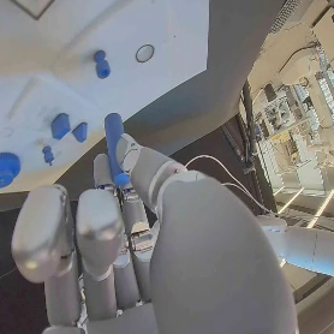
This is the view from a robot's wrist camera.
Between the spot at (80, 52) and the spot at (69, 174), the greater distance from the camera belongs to the spot at (69, 174).
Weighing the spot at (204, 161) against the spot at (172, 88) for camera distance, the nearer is the spot at (172, 88).
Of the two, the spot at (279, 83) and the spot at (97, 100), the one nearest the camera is the spot at (97, 100).
